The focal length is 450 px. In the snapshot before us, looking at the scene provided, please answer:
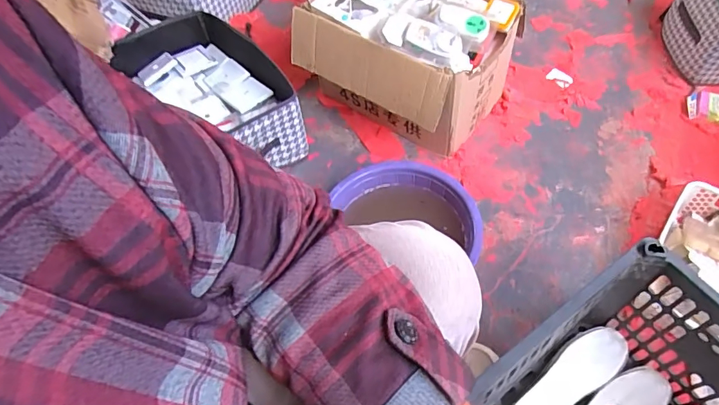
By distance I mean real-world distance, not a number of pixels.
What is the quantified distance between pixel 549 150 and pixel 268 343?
88.0cm

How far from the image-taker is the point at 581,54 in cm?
118.1

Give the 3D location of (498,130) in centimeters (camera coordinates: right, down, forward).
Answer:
(33.8, -17.3, 104.7)

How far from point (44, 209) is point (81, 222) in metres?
0.013

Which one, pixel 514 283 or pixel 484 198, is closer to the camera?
pixel 514 283

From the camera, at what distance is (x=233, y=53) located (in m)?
1.134

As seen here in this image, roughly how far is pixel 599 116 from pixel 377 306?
99.4 cm

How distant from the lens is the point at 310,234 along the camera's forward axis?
0.314 meters

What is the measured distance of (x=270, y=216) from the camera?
0.293 m

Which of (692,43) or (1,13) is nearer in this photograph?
(1,13)

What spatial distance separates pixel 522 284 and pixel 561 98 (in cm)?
52.5

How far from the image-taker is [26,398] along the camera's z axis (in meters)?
0.183

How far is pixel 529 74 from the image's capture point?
3.781 feet

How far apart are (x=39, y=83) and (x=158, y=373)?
141mm

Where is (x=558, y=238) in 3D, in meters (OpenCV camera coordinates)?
(0.408, 0.073, 0.886)

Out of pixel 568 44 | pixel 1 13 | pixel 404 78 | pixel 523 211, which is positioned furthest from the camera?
pixel 568 44

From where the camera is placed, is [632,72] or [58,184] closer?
[58,184]

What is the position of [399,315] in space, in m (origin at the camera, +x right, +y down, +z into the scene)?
(0.029, 0.074, 0.306)

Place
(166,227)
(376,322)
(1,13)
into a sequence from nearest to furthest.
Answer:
(1,13) → (166,227) → (376,322)

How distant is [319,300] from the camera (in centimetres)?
30.0

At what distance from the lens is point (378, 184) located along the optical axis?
910mm

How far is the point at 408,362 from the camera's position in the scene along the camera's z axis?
28.4cm

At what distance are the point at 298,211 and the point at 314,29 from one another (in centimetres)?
69.7
